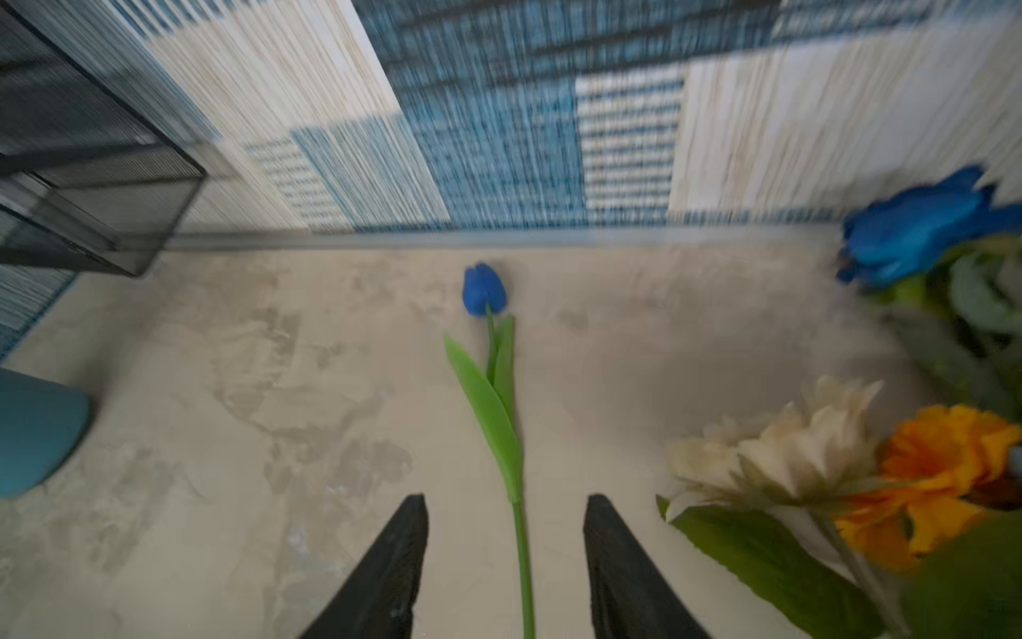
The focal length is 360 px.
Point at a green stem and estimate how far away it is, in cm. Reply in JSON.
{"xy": [521, 553], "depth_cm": 20.5}
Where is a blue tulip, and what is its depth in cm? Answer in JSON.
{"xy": [485, 290], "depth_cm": 27.4}
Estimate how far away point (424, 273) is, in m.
0.341
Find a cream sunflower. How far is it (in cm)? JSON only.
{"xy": [802, 443], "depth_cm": 13.9}
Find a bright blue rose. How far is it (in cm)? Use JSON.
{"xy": [912, 232], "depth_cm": 18.3}
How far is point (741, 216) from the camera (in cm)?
29.5
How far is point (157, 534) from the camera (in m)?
0.278
